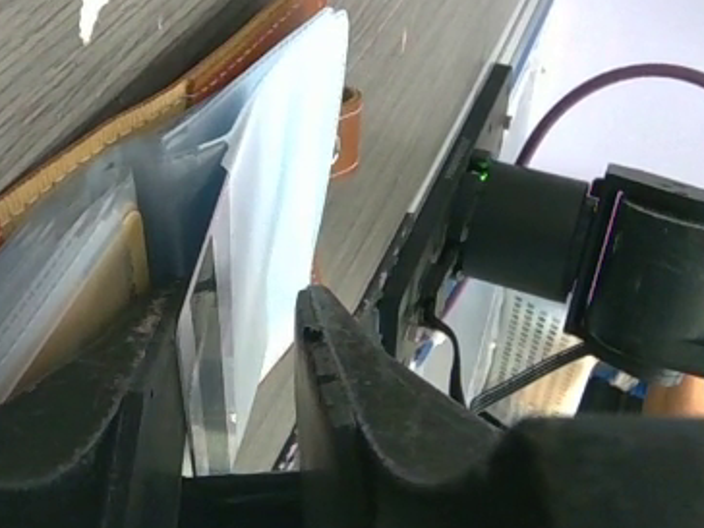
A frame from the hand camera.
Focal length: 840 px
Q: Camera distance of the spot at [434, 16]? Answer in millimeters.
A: 321mm
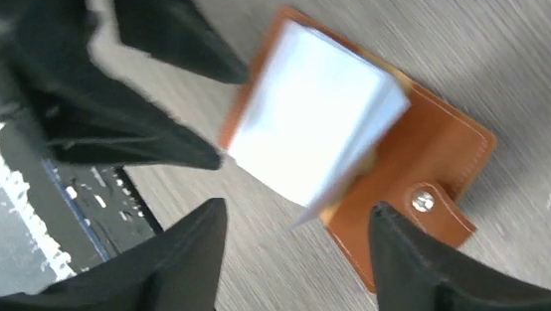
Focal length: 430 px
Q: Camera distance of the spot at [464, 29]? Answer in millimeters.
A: 226mm
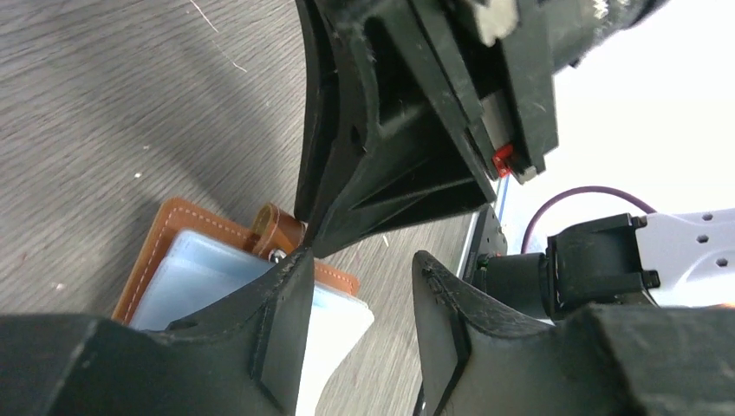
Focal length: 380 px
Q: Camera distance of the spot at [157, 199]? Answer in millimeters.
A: 142mm
